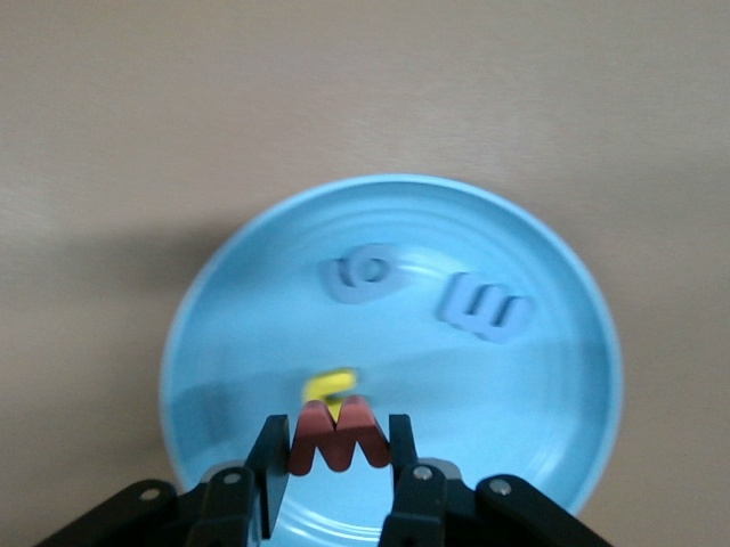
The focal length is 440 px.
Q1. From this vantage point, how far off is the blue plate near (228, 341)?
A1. 196 millimetres

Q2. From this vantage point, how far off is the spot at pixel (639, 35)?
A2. 192 millimetres

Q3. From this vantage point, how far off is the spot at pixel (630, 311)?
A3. 211 millimetres

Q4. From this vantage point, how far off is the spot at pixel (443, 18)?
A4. 188 millimetres

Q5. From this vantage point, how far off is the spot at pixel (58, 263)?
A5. 197 millimetres

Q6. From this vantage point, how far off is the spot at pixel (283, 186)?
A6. 196 millimetres

